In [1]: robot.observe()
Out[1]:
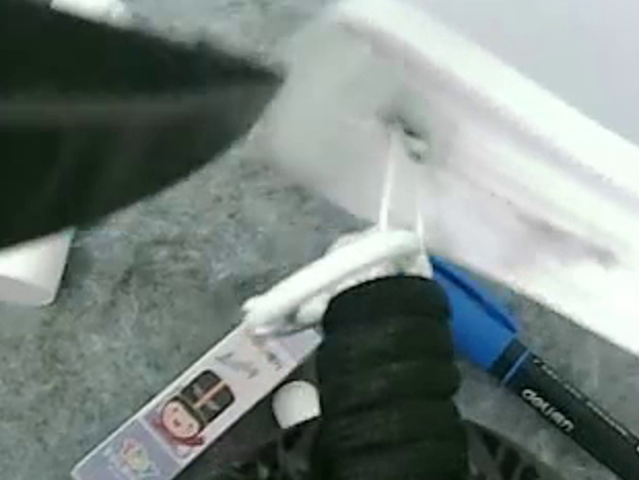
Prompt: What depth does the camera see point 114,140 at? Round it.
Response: 4 inches

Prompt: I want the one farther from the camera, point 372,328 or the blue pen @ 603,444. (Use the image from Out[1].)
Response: the blue pen @ 603,444

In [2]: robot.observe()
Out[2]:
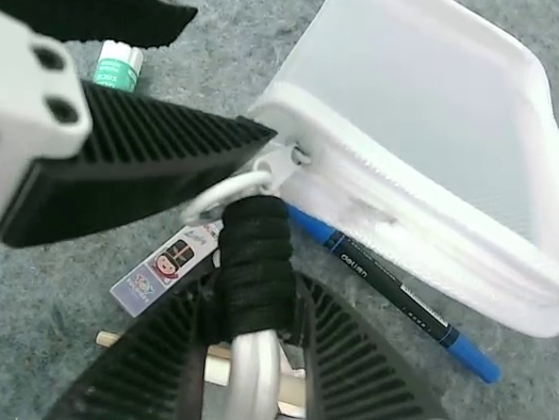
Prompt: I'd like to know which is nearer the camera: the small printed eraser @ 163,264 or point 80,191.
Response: point 80,191

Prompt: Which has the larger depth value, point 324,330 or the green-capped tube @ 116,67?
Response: the green-capped tube @ 116,67

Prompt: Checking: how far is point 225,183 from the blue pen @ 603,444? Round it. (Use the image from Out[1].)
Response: 5 inches

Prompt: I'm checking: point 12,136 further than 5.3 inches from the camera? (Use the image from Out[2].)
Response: no

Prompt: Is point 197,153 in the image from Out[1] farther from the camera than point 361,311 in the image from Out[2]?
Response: no

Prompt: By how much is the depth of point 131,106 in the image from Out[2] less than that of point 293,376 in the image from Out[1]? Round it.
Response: 5 inches

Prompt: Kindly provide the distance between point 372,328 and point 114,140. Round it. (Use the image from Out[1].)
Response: 2 inches

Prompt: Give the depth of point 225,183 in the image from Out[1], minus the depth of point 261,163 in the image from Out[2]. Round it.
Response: 5 inches

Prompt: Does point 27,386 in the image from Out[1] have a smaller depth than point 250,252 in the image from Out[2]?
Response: no

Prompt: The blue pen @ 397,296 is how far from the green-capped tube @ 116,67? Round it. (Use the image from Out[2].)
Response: 7 inches

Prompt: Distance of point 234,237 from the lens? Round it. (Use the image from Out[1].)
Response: 10 inches

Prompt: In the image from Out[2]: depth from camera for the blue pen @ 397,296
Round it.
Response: 9 inches

